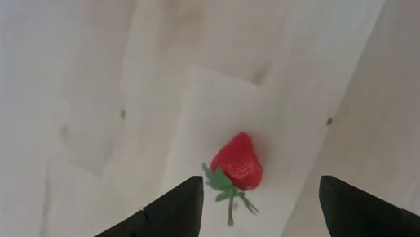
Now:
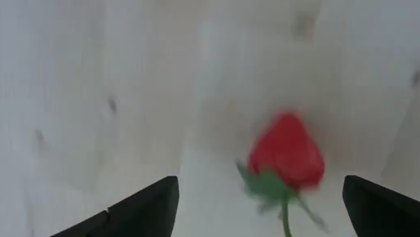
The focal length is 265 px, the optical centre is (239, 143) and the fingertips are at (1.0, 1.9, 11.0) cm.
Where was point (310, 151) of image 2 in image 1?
[252, 163]
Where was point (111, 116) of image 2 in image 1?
[120, 122]
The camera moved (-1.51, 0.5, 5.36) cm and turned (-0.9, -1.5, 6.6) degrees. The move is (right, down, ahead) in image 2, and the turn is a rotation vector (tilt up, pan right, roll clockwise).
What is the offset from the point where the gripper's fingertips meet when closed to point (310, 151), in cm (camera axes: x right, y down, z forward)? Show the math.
Match in image 1: (252, 163)
Lens distortion: small
Corrected for the turn = (252, 163) rotated by (0.9, 1.5, -6.6) degrees = (261, 157)
Shift in x = 261 - 310 = -49 px
Pixels from centre = 261 - 239 = 22 px
Depth = (focal length × move right - pixels from centre × move ahead) / shift = (265 × (-1.51) - 22 × 5.36) / (-49) = (-400.15 - 117.92) / (-49) = -518.07 / (-49) = 10.6 cm
Right of the camera = (x - centre x) × depth / focal length = (310 - 239) × 10.6 / 265 = 2.8 cm
Down from the camera = (y - centre y) × depth / focal length = (151 - 143) × 10.6 / 265 = 0.3 cm
Offset = (right, down, depth) - fingertips = (2.8, 0.3, 10.6) - (1.0, 1.9, 11.0) = (1.8, -1.6, -0.4) cm
Between the fingers? maybe
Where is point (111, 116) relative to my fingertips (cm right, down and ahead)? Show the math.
Match in image 1: (120, 122)
Lens distortion: small
Corrected for the turn = (120, 122) rotated by (0.9, 1.5, -6.6) degrees = (126, 131)
Shift in x = 126 - 111 = 15 px
Pixels from centre = 126 - 239 = -113 px
Depth = (focal length × move right - pixels from centre × move ahead) / shift = (265 × (-1.51) - (-113) × 5.36) / 15 = (-400.15 - (-605.68)) / 15 = 205.53 / 15 = 13.7 cm
Right of the camera = (x - centre x) × depth / focal length = (111 - 239) × 13.7 / 265 = -6.6 cm
Down from the camera = (y - centre y) × depth / focal length = (116 - 143) × 13.7 / 265 = -1.4 cm
Offset = (right, down, depth) - fingertips = (-6.6, -1.4, 13.7) - (1.0, 1.9, 11.0) = (-7.6, -3.3, 2.7) cm
Between the fingers? no
